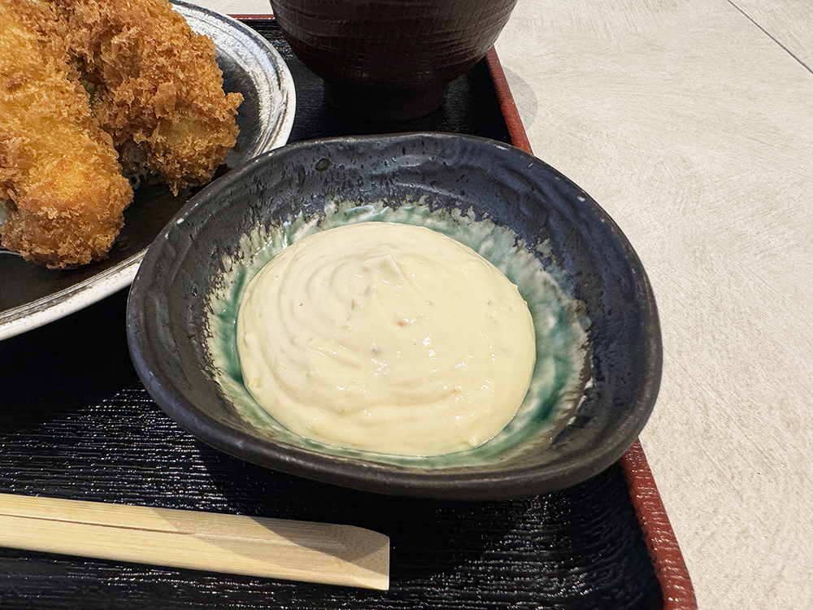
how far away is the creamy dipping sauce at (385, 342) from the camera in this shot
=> about 0.149 meters
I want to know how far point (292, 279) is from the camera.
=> about 0.163 meters
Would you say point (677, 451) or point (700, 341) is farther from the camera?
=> point (700, 341)
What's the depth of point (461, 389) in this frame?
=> about 0.145 meters
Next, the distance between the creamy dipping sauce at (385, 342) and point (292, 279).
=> about 0.031 meters
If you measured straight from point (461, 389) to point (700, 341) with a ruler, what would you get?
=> about 0.101 meters
